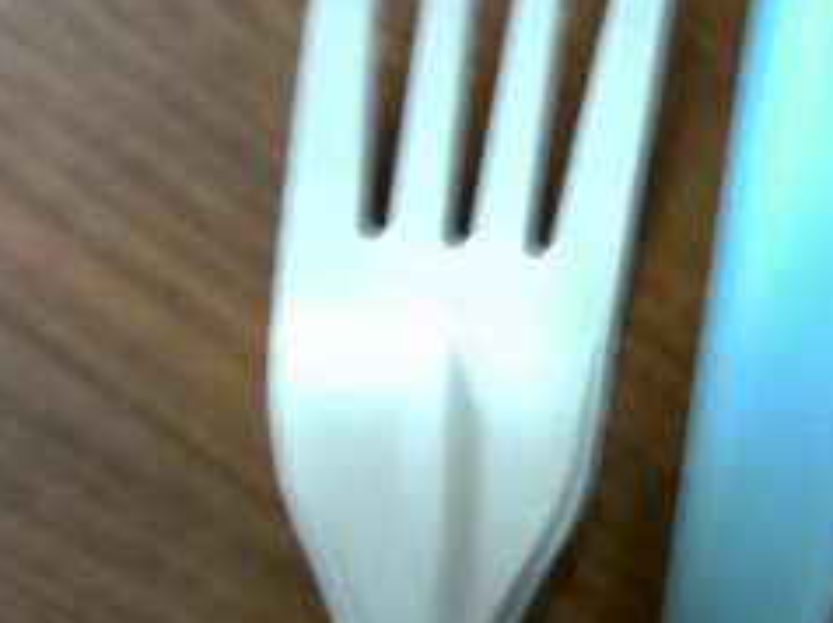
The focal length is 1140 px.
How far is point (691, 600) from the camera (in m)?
0.097
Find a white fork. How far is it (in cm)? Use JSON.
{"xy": [442, 334], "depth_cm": 8.9}
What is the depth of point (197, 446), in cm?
9.2
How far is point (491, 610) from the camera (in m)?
0.092
